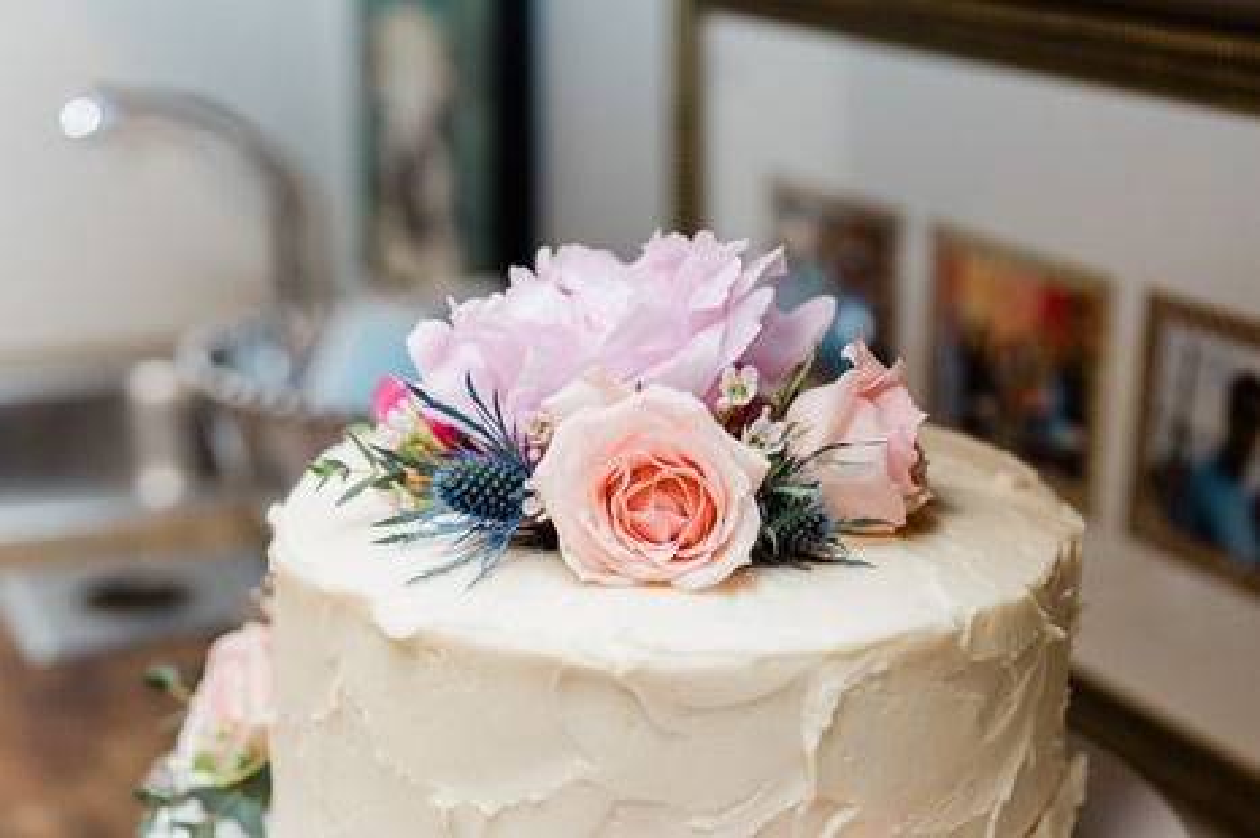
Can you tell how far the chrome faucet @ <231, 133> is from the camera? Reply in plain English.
The distance from the camera to the chrome faucet @ <231, 133> is 171.8 cm.
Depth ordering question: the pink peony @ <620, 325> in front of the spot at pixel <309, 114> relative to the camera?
Yes
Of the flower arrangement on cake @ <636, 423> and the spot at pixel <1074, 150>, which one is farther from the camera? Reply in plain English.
Of the spot at pixel <1074, 150> and the flower arrangement on cake @ <636, 423>, the camera is farther from the spot at pixel <1074, 150>.
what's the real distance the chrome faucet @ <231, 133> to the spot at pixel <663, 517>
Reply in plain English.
The 3D distance between the chrome faucet @ <231, 133> and the spot at pixel <663, 517> comes to 99.6 cm.
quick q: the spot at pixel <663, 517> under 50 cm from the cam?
No
